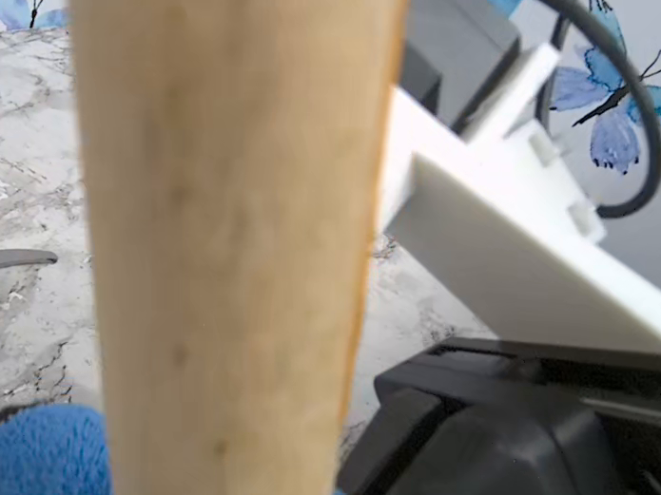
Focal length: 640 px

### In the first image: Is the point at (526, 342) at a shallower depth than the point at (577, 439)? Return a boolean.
False

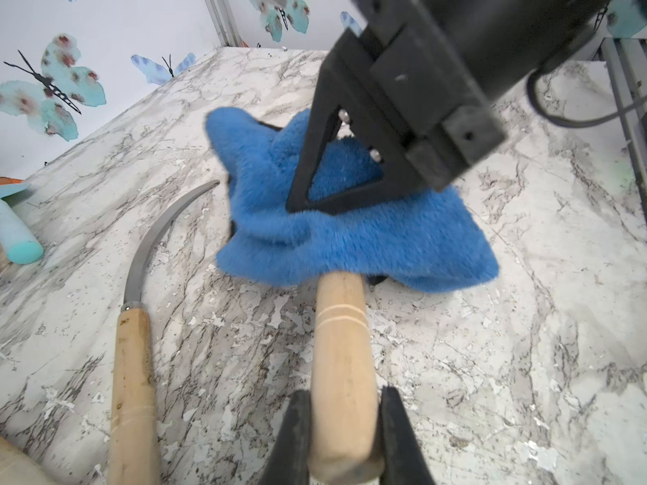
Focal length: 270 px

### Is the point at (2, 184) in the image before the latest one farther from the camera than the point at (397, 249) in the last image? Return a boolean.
True

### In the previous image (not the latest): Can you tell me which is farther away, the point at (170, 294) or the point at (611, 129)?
point at (611, 129)

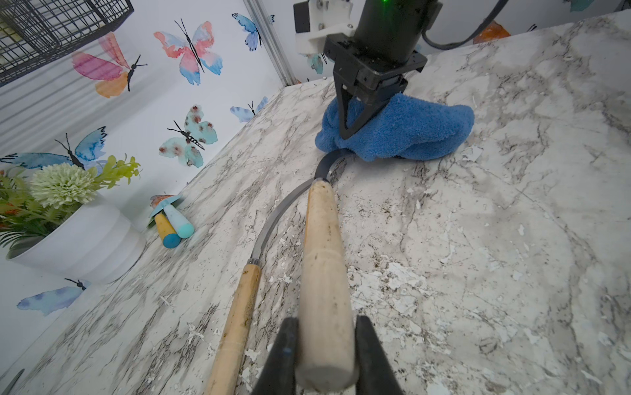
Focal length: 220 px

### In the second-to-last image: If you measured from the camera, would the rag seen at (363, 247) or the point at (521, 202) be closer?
rag seen at (363, 247)

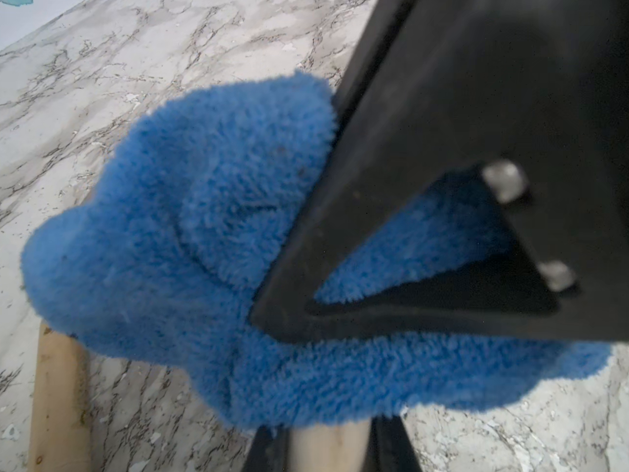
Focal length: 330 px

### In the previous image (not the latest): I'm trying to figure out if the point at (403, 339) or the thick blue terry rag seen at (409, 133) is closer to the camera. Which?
point at (403, 339)

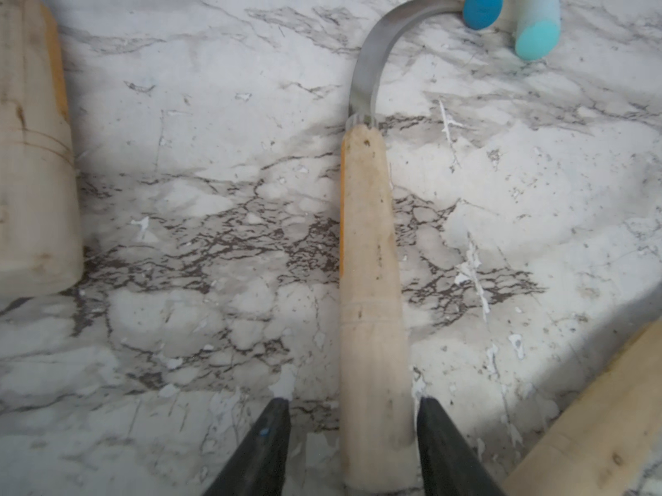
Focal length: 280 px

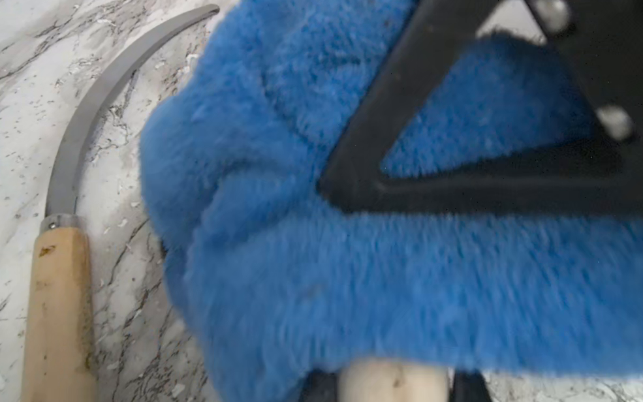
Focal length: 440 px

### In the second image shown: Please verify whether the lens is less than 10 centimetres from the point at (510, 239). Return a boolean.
False

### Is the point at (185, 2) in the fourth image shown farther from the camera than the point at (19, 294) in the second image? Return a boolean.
True

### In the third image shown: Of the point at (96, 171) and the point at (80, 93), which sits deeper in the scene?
point at (80, 93)

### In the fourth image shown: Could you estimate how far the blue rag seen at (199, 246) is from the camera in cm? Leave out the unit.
5.9

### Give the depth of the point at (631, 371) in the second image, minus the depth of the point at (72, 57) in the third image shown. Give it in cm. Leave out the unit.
-23.2

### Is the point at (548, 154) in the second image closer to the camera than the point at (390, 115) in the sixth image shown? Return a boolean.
False

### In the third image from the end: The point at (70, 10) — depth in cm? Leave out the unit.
42.7

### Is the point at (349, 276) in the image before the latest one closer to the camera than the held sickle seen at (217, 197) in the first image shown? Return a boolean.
False

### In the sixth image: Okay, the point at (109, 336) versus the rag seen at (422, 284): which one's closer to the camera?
rag seen at (422, 284)

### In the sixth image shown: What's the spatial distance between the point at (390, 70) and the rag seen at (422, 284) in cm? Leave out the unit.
3.7

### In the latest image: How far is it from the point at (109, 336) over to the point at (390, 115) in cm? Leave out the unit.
17.9

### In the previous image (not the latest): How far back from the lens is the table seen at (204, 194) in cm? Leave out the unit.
12.4

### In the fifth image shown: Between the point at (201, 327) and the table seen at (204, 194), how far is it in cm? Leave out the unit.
5.3

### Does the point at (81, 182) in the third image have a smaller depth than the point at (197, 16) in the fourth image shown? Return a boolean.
True

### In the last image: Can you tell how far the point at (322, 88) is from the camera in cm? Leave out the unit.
8.4

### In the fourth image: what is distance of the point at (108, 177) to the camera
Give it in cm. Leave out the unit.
6.6

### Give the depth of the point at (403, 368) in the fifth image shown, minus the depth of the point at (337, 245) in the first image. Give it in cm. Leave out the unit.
5.1

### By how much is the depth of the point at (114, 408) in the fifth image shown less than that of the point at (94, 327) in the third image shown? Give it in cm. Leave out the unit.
22.9

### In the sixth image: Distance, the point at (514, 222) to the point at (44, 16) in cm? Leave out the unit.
35.0

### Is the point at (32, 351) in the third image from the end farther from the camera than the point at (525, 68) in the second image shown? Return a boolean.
True

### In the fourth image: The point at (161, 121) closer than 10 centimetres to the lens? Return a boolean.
True

